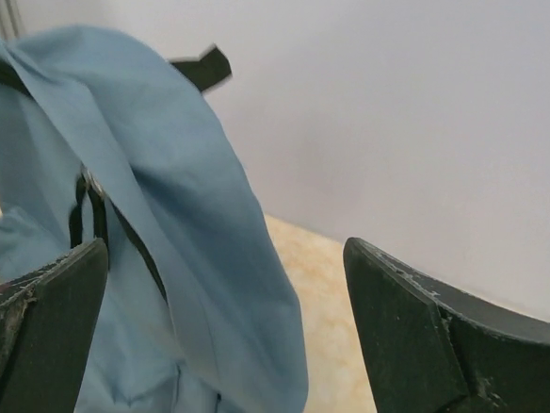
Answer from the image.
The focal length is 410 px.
do i go right to grab the bag at (107, 134)? Return a boolean.
Answer:
False
Say the depth of the bag at (107, 134).
Answer:
7 in
